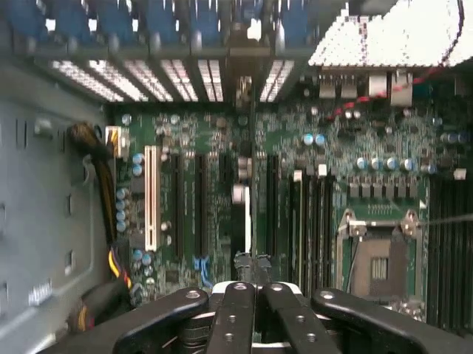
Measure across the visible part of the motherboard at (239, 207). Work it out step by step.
Actual span ~ 27.1 cm
Edge pixels: (117, 207), (429, 209)
Apparent span = sqrt((429 - 117)**2 + (209 - 207)**2) = 312 px
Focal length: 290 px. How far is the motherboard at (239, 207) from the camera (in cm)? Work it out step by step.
Depth = focal length * actual span / apparent span = 290 * 27.1 / 312 = 25.2 cm
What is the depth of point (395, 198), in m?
0.254
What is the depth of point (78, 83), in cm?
19.0
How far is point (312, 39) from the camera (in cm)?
14.3
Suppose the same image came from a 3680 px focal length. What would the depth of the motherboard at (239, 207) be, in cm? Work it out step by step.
Depth = focal length * actual span / apparent span = 3680 * 27.1 / 312 = 319.6 cm
